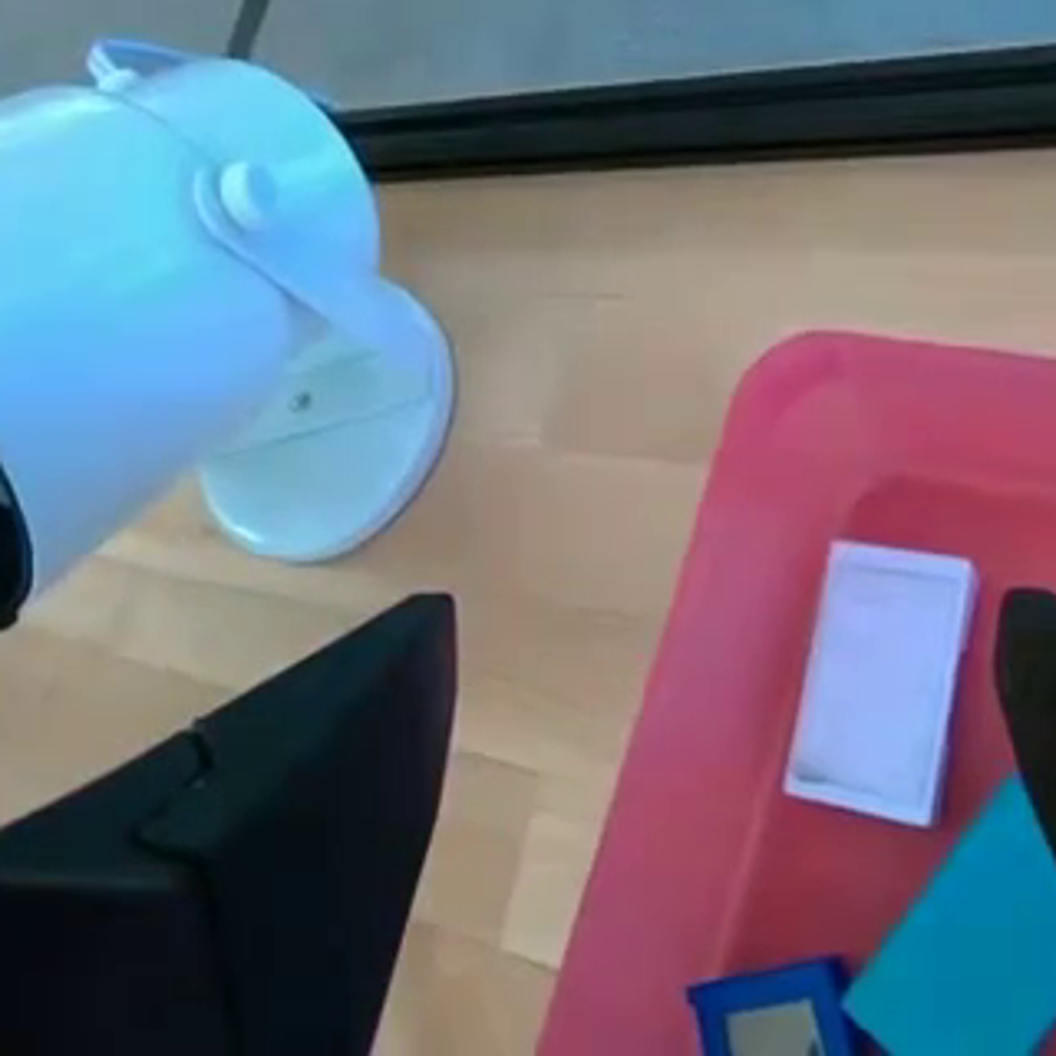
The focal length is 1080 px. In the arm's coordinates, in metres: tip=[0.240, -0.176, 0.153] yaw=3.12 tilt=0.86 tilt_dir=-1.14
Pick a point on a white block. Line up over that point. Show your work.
White block: at (882, 678)
Where the gripper would land: (1006, 784)
Offset right in the image ≈ -0.023 m
Offset up in the image ≈ 0.024 m
Image right, in the arm's axes = (cos(yaw), sin(yaw)) = (cos(3.12), sin(3.12)) = (-1.000, 0.022)
Image up, in the arm's axes = (-sin(yaw), cos(yaw)) = (-0.022, -1.000)
Move = offset right · image right + offset up · image up = -0.023 · (-1.000, 0.022) + 0.024 · (-0.022, -1.000) = (0.022, -0.025) m
New position = tip + move = (0.240, -0.176) + (0.022, -0.025) = (0.262, -0.201) m
Length of the move = √(0.022² + (-0.025)²) = 0.033 m
Lined up to begin with (within 0.02 m)? 0.033 ≥ 0.02, so no
